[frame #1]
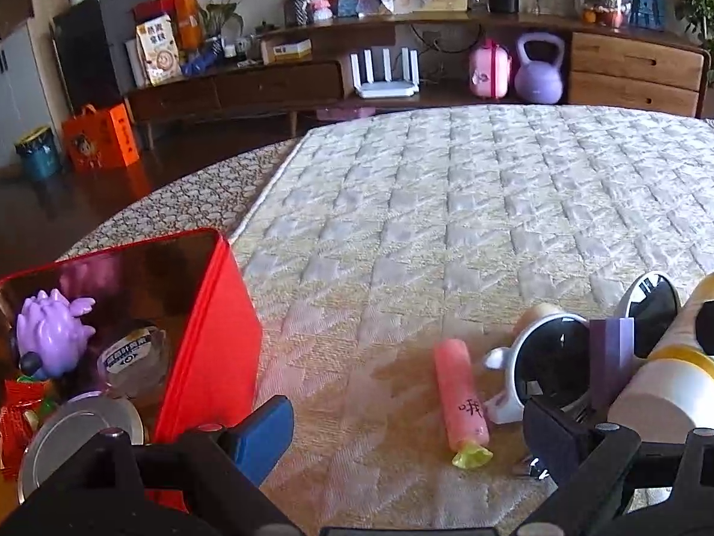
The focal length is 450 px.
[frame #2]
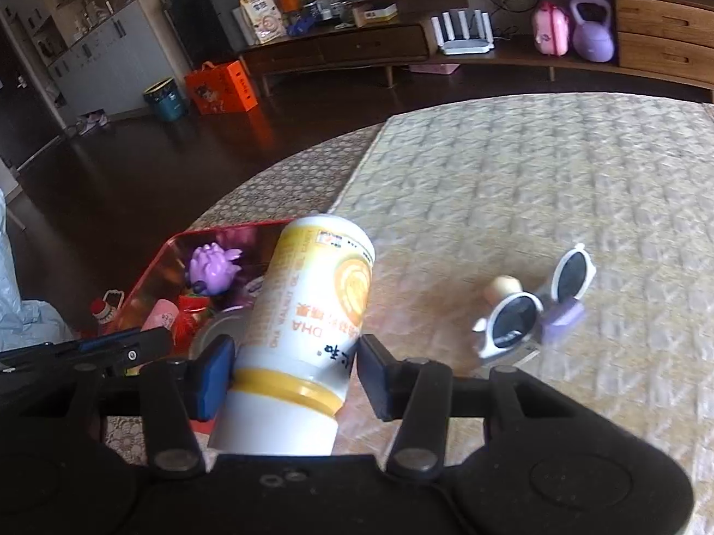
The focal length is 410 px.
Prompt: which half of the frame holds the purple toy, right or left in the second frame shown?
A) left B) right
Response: A

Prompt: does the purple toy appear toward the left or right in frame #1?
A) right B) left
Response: B

